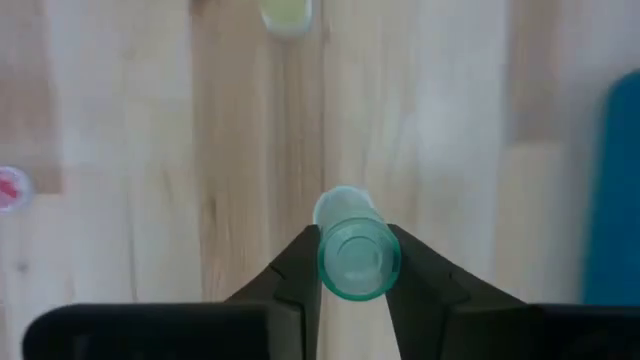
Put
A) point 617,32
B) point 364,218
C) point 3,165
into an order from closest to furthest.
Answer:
1. point 364,218
2. point 617,32
3. point 3,165

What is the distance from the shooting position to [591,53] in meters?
0.17

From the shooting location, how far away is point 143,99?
194 millimetres

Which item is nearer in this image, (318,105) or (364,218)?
(364,218)

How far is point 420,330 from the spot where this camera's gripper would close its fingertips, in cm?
4.2

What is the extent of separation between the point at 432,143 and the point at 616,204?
0.10m

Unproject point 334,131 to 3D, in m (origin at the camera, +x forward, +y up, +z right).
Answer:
(0.188, 0.029, 0.008)

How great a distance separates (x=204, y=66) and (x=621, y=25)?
0.753ft

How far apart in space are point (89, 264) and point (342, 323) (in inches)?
6.61

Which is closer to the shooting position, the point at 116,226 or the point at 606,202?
the point at 606,202

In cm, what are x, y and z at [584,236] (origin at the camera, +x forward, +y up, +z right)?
(18.4, -3.2, 15.1)

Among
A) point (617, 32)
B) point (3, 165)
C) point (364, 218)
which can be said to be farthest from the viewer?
point (3, 165)

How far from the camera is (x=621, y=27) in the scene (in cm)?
17.1

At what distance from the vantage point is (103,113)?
19.7 cm

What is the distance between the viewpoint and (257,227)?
0.649 ft

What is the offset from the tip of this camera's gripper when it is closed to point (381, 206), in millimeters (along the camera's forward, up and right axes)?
(82, 4, 25)

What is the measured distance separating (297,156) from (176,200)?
0.08 m

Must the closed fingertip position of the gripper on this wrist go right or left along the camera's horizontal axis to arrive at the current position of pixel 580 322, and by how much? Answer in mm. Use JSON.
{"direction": "right", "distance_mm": 18}

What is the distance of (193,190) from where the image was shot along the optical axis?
198mm

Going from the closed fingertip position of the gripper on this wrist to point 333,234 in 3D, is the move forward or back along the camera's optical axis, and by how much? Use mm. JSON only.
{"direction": "back", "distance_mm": 26}

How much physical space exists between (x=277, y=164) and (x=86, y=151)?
0.398 ft

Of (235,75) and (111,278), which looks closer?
(235,75)

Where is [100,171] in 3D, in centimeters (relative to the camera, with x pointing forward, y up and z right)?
(20.2, 0.6, -13.8)

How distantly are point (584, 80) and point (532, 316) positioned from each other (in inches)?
7.66

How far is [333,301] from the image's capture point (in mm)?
199

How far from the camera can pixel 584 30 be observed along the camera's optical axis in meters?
0.17

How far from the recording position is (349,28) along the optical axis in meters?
0.18
